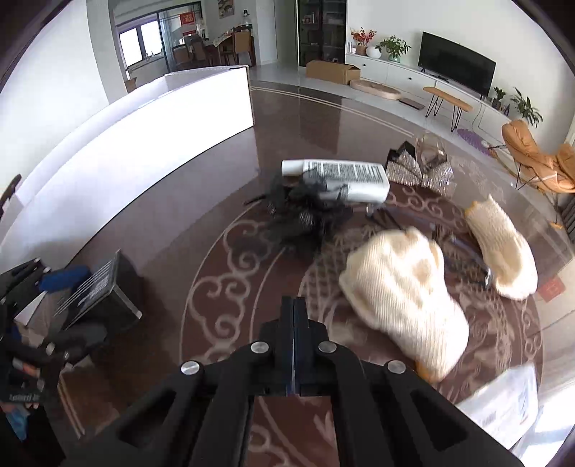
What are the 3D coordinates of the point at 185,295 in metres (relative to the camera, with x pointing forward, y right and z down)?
(0.142, -0.075, 0.034)

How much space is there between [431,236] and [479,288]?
2.75 inches

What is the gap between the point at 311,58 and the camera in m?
2.335

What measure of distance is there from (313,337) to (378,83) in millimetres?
2989

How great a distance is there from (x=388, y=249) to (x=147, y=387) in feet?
0.591

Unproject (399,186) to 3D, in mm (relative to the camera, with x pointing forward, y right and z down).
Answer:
(220, 121, -68)

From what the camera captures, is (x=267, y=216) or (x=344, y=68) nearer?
(x=267, y=216)

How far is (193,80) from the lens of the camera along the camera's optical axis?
11.68 inches

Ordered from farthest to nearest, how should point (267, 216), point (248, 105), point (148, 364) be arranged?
point (248, 105) → point (267, 216) → point (148, 364)

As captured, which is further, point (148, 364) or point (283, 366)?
point (148, 364)

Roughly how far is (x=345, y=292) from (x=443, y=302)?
0.064 meters

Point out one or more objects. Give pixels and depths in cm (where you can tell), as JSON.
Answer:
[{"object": "box", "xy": [97, 287]}, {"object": "white container", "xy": [144, 136], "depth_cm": 19.5}, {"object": "patterned table", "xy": [223, 251], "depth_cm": 16.6}, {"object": "silver bow", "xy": [421, 169], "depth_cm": 20.6}, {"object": "white tube", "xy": [345, 176], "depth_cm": 19.1}, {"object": "white packet", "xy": [503, 406]}]

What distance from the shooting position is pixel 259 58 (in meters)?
3.043

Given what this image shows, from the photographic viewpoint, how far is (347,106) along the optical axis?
0.357m

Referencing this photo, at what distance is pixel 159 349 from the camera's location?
119 mm

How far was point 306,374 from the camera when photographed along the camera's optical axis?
68mm

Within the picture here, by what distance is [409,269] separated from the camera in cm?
11.5

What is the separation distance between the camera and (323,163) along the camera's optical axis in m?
0.199
